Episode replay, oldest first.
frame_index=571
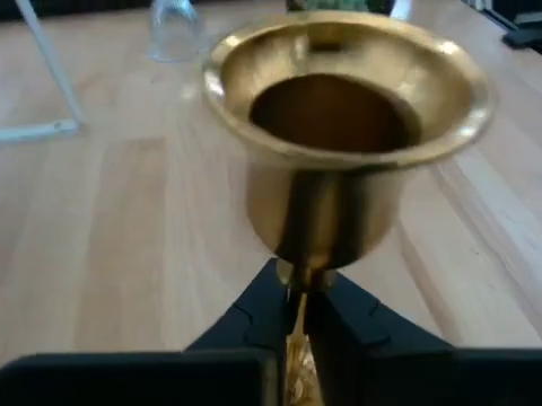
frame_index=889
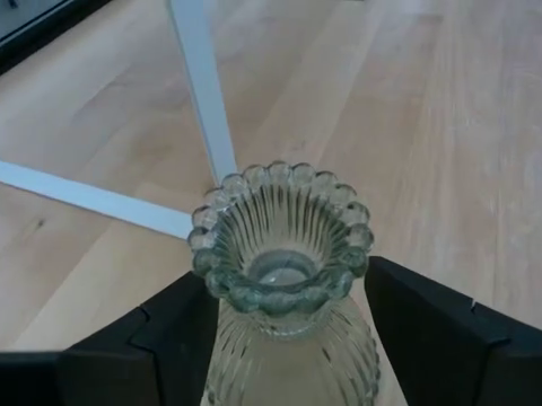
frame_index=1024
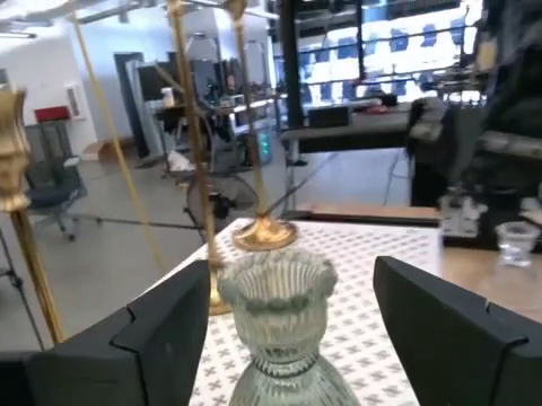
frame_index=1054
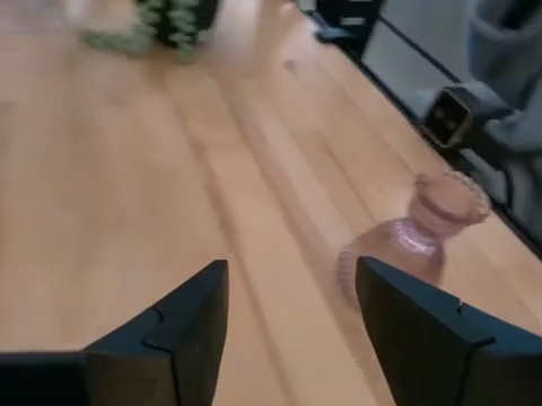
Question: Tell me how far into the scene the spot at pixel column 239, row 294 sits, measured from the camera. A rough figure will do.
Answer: 9 inches

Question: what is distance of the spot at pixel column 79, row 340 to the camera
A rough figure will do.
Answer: 8 inches

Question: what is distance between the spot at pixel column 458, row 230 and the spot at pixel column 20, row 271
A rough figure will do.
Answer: 10 inches

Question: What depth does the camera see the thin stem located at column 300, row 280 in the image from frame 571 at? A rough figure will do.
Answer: 3 inches

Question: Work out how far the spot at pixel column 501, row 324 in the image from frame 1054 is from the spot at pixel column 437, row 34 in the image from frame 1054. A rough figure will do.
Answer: 122 inches

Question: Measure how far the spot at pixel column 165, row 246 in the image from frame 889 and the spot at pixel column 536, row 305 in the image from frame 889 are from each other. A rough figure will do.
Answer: 6 inches

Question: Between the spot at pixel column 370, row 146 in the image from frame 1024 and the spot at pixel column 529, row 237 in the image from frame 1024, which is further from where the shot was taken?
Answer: the spot at pixel column 370, row 146 in the image from frame 1024

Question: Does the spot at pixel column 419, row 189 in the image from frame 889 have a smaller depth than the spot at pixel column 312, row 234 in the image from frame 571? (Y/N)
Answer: N

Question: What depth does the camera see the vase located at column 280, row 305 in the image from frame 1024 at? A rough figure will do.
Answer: 3 inches

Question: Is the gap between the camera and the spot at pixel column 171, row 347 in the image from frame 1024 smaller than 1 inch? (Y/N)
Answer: N

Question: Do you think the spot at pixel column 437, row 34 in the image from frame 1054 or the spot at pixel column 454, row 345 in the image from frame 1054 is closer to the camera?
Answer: the spot at pixel column 454, row 345 in the image from frame 1054

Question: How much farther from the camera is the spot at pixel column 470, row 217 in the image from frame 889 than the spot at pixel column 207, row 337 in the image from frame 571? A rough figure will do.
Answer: 5 inches

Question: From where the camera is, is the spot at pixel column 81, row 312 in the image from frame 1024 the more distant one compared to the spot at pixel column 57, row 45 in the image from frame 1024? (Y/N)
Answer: N

